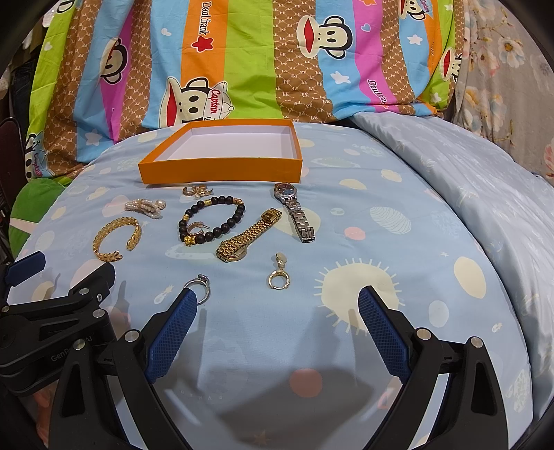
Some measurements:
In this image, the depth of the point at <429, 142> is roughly 365 millimetres.
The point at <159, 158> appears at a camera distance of 270 millimetres.
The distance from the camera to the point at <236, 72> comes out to 476 millimetres.
